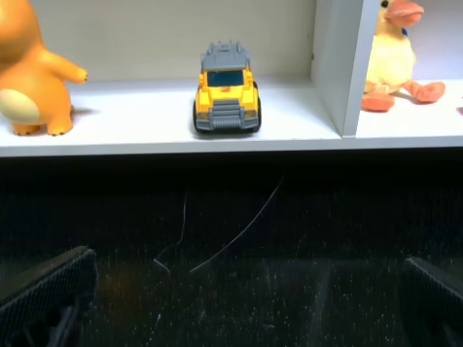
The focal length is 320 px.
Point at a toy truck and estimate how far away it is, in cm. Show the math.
Location: (228, 102)
Opposite edges: (199, 87), (257, 86)
Size in the image = √((257 - 199)² + (87 - 86)²) = 58 px
True size ≈ 5.3 cm
Depth = focal length · true size / size in the image = 320 · 5.3 / 58 = 29.2 cm
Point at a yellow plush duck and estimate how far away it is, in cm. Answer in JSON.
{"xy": [391, 59], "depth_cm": 32.8}
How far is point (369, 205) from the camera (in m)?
0.349
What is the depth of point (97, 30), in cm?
42.2
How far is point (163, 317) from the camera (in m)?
0.249
